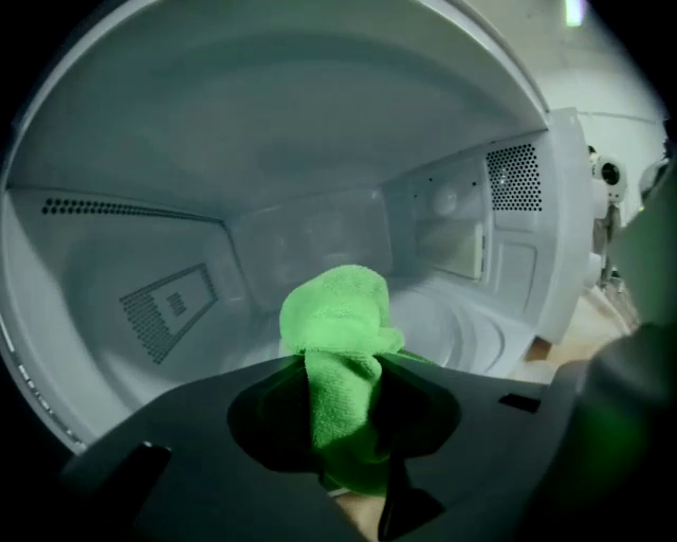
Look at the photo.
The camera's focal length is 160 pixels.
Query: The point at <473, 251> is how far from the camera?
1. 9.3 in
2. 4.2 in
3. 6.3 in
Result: 3
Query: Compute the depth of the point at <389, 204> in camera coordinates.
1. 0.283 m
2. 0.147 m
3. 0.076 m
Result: 1
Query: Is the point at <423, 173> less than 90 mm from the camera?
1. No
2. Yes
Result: 1
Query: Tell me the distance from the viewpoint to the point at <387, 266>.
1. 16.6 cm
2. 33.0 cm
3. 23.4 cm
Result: 2
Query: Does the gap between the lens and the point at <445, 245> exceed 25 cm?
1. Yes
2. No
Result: 2
